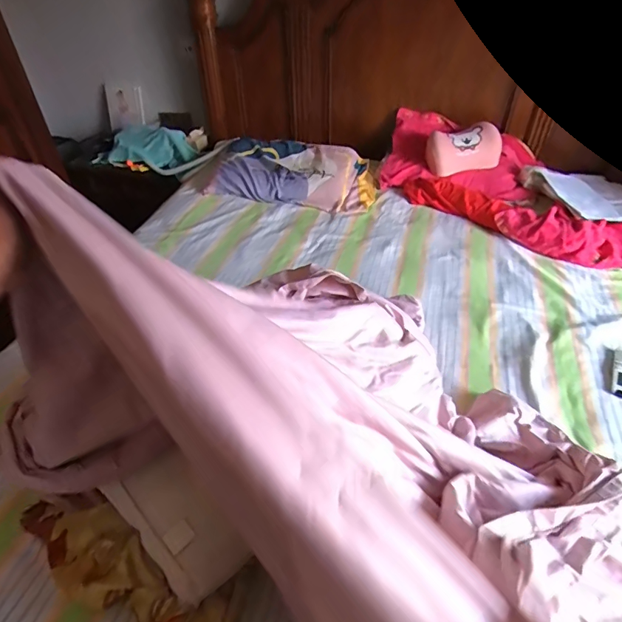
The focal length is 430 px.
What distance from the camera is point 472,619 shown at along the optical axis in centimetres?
32.2

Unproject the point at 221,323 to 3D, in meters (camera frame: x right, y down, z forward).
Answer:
(-0.104, 0.014, 0.502)

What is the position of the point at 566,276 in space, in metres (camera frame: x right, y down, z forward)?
(0.767, -0.103, 1.300)

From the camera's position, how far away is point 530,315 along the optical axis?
46.56 inches

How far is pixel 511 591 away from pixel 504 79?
1.83 meters

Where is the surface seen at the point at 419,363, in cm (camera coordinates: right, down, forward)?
(20.4, 9.8, 81.8)

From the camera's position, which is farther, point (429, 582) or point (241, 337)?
point (241, 337)

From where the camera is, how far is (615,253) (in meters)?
1.33

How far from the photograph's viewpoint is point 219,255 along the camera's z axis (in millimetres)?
1453

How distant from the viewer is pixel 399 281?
1297 mm

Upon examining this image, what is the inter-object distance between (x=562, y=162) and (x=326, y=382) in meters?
1.76

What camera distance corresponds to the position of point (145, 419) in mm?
593

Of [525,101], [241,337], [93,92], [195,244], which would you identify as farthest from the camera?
[93,92]

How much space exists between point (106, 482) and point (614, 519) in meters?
0.69

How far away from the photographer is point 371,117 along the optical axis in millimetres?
1915

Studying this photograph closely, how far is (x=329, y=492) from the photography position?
34.5cm

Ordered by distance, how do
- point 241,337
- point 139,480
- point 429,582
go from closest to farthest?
1. point 429,582
2. point 241,337
3. point 139,480

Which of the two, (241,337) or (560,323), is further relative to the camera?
(560,323)

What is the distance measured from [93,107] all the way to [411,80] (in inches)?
67.27

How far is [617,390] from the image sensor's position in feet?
3.21

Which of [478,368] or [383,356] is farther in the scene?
[478,368]

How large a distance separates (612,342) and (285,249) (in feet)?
3.20

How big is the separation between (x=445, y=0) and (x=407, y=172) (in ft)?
2.03
